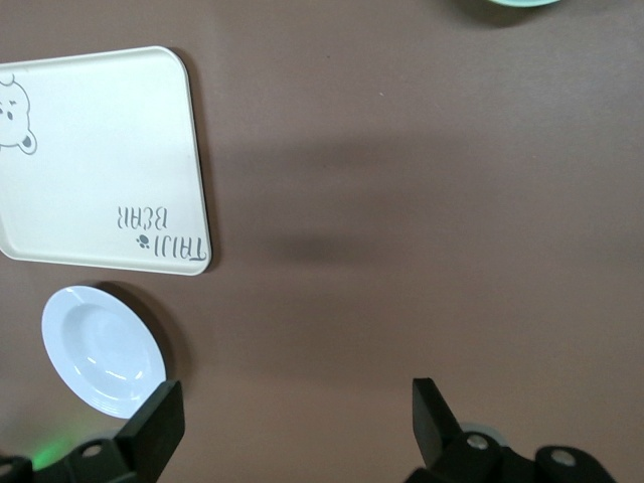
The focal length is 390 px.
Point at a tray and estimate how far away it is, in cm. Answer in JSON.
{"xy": [102, 190], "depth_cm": 50.6}
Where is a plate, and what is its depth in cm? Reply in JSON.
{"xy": [104, 351], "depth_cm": 59.6}
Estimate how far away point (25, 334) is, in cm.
66.1
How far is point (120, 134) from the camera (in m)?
0.47
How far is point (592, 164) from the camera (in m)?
0.33
